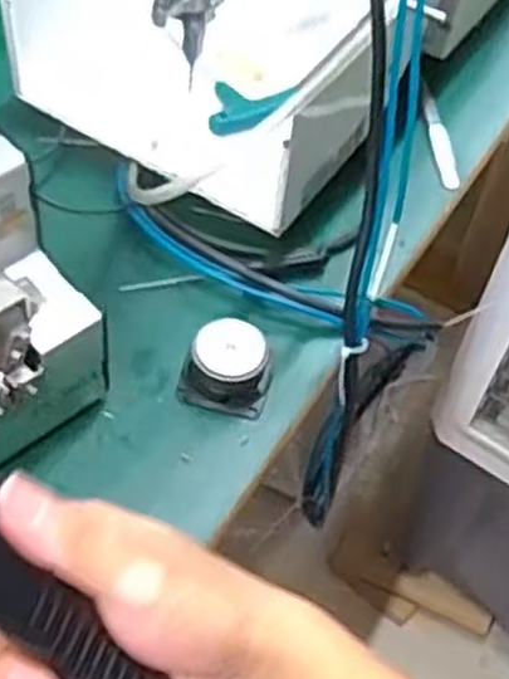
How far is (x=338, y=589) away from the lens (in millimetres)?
1254

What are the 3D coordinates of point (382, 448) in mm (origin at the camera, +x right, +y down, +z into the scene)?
(184, 157, 1416)

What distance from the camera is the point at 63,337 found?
0.497 meters

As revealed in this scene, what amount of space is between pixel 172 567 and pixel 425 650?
2.912ft

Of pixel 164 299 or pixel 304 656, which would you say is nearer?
pixel 304 656

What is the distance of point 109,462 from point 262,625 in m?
0.190

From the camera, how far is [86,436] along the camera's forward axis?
55.0 centimetres

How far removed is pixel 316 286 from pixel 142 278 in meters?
0.111

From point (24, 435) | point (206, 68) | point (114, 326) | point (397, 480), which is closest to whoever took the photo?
point (24, 435)

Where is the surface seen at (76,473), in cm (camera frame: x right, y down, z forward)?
(-9.9, 7.4, 53.6)

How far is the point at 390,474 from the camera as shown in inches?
54.04

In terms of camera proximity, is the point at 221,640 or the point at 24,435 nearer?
the point at 221,640

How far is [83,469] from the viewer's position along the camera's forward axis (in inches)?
21.22

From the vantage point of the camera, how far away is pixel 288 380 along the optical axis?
0.593 metres

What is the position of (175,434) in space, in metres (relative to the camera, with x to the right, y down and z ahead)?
(-0.046, 0.055, 0.562)

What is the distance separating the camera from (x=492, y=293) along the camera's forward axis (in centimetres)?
85.2

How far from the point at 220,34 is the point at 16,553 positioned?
457 mm

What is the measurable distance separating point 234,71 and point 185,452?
0.955ft

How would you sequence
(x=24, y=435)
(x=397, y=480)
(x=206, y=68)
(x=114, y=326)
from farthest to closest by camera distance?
1. (x=397, y=480)
2. (x=206, y=68)
3. (x=114, y=326)
4. (x=24, y=435)

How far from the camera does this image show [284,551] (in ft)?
4.145

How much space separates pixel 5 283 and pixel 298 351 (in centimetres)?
19.5

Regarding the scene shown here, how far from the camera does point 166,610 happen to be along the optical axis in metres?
0.363
